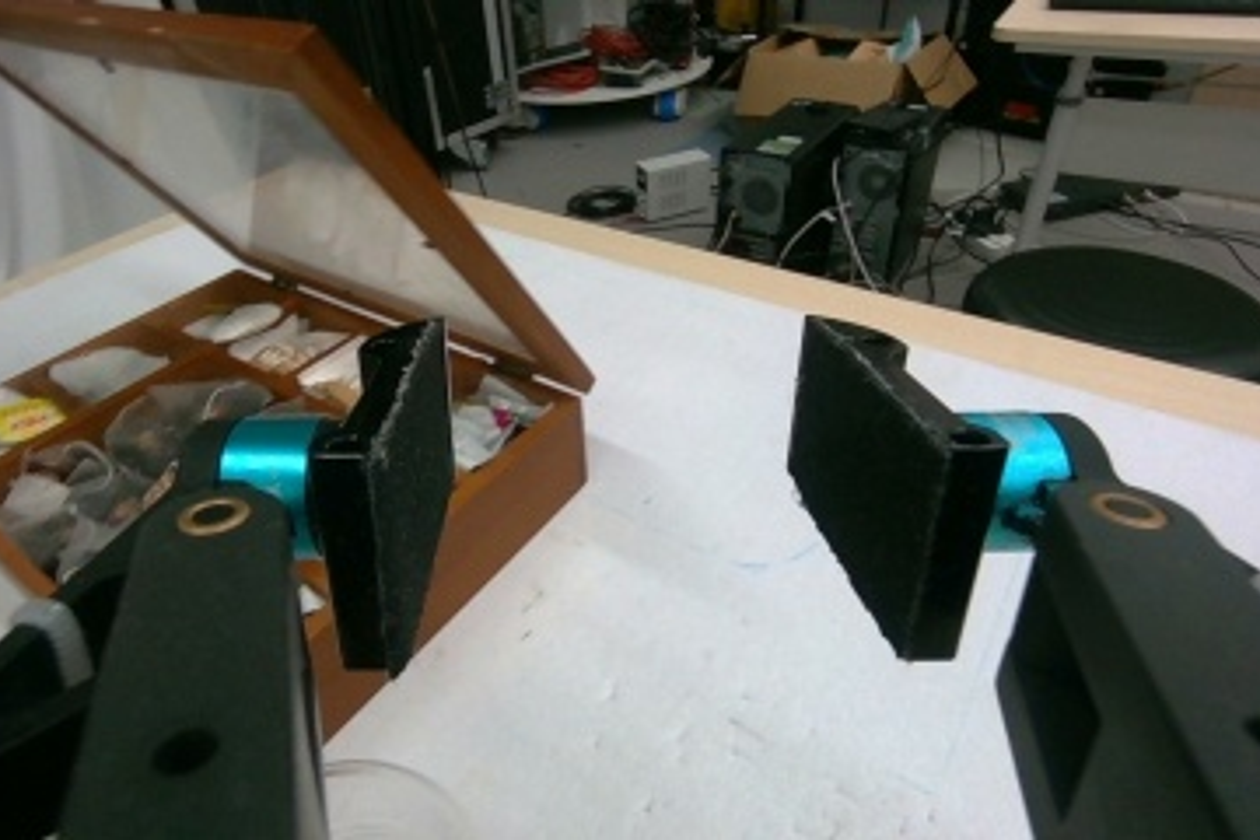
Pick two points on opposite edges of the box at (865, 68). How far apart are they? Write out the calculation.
Actual size ≈ 70.0 cm
Opposite edges: (742, 73), (965, 64)
Size in the image = sqrt((965 - 742)^2 + (73 - 64)^2) = 223 px
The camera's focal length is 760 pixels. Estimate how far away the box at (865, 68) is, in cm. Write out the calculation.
Depth = focal length * actual size / size in the image = 760 * 70.0 / 223 = 238.6 cm
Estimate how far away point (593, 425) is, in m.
0.40
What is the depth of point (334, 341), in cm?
40.2
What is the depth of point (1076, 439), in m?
0.08
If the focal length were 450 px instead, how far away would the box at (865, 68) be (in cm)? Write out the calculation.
Depth = focal length * actual size / size in the image = 450 * 70.0 / 223 = 141.3 cm
